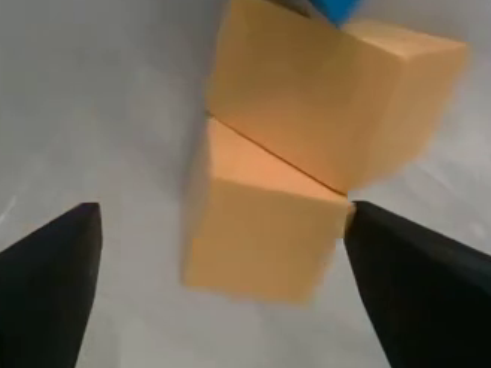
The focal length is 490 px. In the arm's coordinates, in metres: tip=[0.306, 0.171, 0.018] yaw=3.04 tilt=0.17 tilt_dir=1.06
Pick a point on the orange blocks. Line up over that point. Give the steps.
Orange blocks: pixel (312, 164)
Going straight down, the gripper lands at: (236, 228)
Gap right in the image ≈ 0.017 m
Gap up in the image ≈ 0.014 m
Image right, in the arm's axes = (cos(yaw), sin(yaw)) = (cos(3.04), sin(3.04)) = (-0.995, 0.101)
Image up, in the arm's axes = (-sin(yaw), cos(yaw)) = (-0.101, -0.995)
Move = gap right · image right + gap up · image up = 0.017 · (-0.995, 0.101) + 0.014 · (-0.101, -0.995) = (-0.018, -0.012) m
Goal = tip + move = (0.306, 0.171) + (-0.018, -0.012) = (0.288, 0.159) m
Length of the move = √((-0.018)² + (-0.012)²) = 0.022 m
Lined up before the move (within 0.02 m)? 0.022 ≥ 0.02, so no
